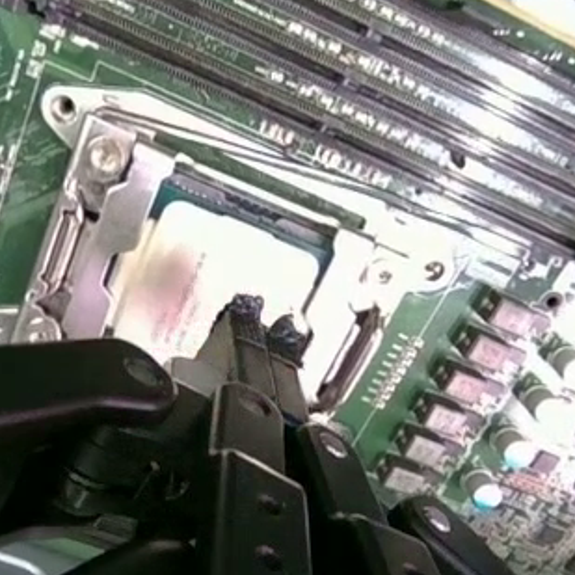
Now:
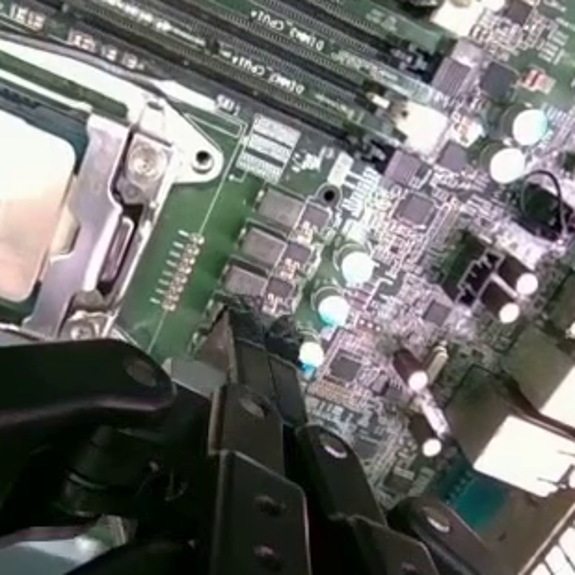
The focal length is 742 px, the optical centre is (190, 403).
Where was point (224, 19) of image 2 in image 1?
[473, 137]
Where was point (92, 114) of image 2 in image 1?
[338, 228]
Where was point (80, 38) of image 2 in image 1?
[329, 153]
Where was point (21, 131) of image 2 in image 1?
[265, 244]
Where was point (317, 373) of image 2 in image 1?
[515, 466]
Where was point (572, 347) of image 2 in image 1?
out of view
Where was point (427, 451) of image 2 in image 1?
out of view
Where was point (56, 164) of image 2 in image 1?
[295, 276]
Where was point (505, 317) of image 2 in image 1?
out of view
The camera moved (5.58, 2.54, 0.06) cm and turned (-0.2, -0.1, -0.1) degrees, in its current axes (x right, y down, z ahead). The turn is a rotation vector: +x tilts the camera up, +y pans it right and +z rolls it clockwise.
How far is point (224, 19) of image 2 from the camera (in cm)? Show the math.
In image 1: (473, 137)
Lens distortion: small
Without the rotation = (473, 137) rotated by (0.2, 0.1, 0.1) degrees = (475, 134)
Parallax in x = 475 - 224 = 251 px
Pixels from centre = 475 - 190 = 285 px
Depth = (focal length · move right - pixels from centre · move ahead) / parallax = (742 · 5.58 - 285 · 0.06) / 251 = (4140.36 - 17.1) / 251 = 4123.26 / 251 = 16.4 cm
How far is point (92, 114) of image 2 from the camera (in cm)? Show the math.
In image 1: (338, 228)
Lens distortion: small
Without the rotation = (338, 228) rotated by (0.2, 0.1, 0.1) degrees = (340, 225)
Parallax in x = 340 - 92 = 248 px
Pixels from centre = 340 - 190 = 150 px
Depth = (focal length · move right - pixels from centre · move ahead) / parallax = (742 · 5.58 - 150 · 0.06) / 248 = (4140.36 - 9) / 248 = 4131.36 / 248 = 16.7 cm
